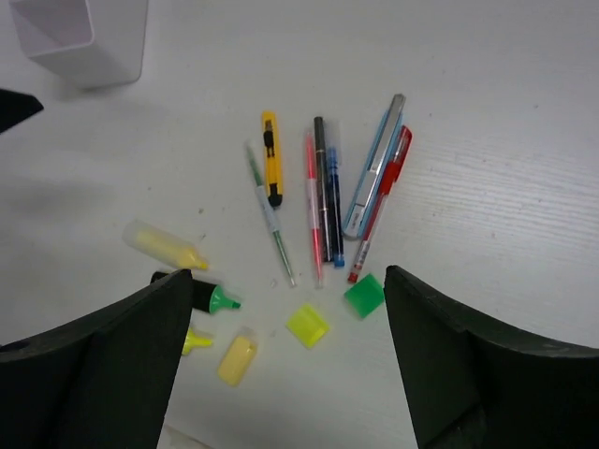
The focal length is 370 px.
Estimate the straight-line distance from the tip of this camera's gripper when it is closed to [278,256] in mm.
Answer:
202

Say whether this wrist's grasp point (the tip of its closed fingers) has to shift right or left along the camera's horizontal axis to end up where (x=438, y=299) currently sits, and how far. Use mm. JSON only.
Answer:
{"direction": "right", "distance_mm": 44}

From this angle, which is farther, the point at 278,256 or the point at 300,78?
the point at 300,78

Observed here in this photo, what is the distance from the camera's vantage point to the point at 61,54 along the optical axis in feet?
1.240

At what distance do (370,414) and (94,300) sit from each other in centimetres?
30.2

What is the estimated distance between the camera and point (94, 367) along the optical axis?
78 millimetres

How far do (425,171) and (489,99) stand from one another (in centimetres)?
8.6

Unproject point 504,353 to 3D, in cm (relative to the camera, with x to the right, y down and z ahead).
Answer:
(3.5, 2.2, 6.3)

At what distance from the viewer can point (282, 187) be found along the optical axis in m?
0.357

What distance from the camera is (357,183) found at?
342 millimetres

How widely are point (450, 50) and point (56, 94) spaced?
46.2 centimetres

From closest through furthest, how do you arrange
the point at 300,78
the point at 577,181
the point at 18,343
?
the point at 18,343 → the point at 577,181 → the point at 300,78

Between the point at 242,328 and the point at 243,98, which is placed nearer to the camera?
the point at 242,328

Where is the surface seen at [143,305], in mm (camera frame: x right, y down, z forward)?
(-44, 22, 103)

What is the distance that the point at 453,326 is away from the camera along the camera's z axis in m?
0.085

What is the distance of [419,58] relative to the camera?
0.351 meters

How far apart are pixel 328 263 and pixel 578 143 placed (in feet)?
0.765

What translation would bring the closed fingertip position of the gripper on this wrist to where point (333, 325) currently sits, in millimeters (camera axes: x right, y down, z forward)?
(34, 67, 178)

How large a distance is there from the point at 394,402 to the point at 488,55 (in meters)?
0.319

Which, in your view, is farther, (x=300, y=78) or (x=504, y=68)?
(x=300, y=78)

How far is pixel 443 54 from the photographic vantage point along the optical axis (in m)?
0.346

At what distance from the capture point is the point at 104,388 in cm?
8.2

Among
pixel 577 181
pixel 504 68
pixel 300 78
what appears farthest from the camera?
pixel 300 78

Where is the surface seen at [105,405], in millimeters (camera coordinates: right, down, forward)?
(-44, 40, 82)

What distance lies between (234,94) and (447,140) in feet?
0.730

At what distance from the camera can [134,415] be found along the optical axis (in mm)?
96

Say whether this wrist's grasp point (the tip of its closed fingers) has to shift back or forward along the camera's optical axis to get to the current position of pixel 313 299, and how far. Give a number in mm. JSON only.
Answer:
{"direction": "forward", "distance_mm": 186}
